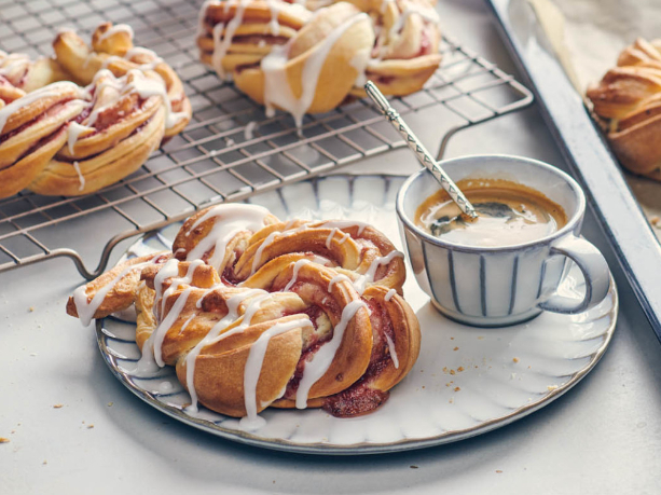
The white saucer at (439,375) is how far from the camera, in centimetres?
approximately 51.0 centimetres

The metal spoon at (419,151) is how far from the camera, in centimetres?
approximately 54.1 centimetres

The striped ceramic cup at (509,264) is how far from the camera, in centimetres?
approximately 50.6 centimetres

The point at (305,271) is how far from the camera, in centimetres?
approximately 50.3 centimetres

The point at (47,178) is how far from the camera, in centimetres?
approximately 60.5 centimetres

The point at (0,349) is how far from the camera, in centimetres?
approximately 54.9 centimetres

